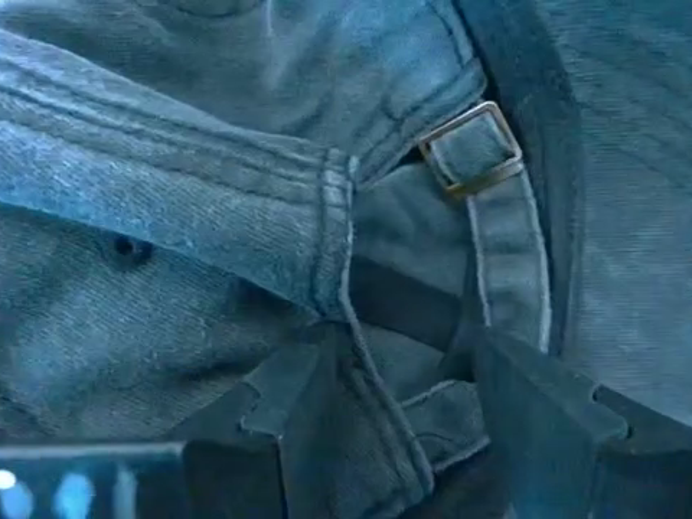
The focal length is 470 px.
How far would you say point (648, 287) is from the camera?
113 millimetres

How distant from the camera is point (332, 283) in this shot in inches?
3.72

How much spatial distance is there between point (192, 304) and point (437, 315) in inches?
2.12

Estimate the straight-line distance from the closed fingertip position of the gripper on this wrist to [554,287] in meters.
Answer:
0.04

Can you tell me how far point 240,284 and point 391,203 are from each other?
0.132 ft

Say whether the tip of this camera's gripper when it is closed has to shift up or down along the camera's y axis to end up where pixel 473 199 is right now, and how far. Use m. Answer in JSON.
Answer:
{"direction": "up", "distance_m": 0.035}

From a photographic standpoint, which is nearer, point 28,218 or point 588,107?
point 28,218

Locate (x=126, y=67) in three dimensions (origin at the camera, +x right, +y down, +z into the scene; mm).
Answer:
(-52, -45, 112)

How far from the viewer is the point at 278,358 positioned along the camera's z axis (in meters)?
0.09

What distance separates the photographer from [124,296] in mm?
97

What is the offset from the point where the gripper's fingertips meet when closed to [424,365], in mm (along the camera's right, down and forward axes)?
(3, 4, -5)

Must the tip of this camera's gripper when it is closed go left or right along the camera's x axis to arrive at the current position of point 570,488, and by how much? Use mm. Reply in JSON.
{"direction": "right", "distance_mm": 18}

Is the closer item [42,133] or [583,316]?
[42,133]

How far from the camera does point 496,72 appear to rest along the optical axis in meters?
0.12

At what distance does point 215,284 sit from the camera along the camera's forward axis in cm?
9.9

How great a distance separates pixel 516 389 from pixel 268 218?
0.06m

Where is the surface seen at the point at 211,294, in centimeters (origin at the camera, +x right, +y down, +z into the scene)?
(-2.8, 0.7, 9.8)

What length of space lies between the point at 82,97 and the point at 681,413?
0.488 feet

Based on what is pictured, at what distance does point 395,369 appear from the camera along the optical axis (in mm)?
102

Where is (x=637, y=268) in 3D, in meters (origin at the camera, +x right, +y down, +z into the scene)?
(0.074, 0.002, 0.115)

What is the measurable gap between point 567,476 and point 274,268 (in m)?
0.06

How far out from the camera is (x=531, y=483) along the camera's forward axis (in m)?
0.08

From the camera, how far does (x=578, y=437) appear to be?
0.207 ft

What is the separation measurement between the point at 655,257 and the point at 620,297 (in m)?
0.02
